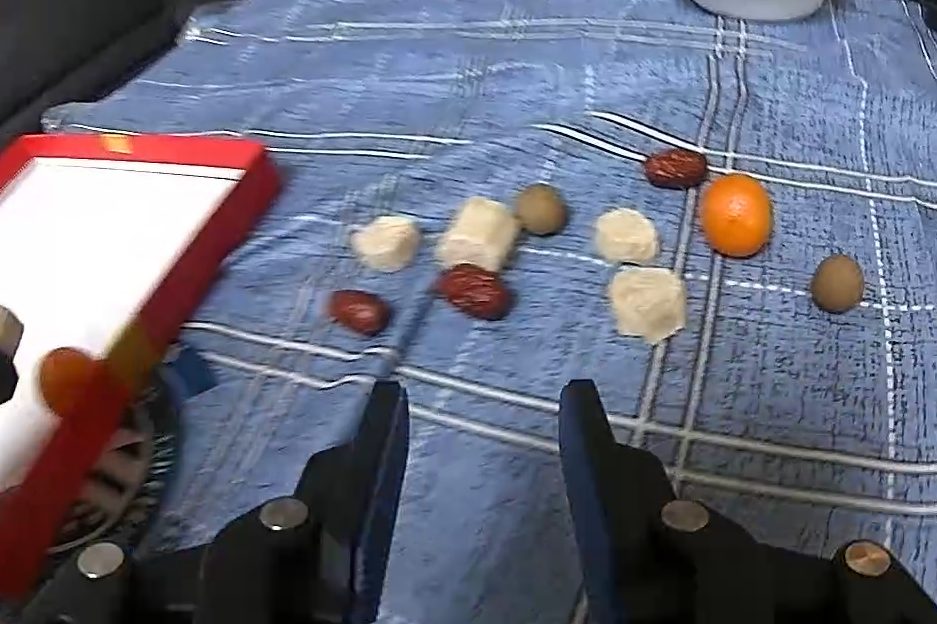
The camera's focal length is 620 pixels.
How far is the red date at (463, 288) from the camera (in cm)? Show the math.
True span ≈ 2.8 cm
Opposite edges: (437, 279), (511, 304)
Span in pixels = √((511 - 437)² + (304 - 279)²) = 78 px
Depth = focal length × true span / span in pixels = 620 × 2.8 / 78 = 22.3 cm
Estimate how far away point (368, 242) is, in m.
0.247
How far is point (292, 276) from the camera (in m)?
0.255
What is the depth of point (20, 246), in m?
0.306
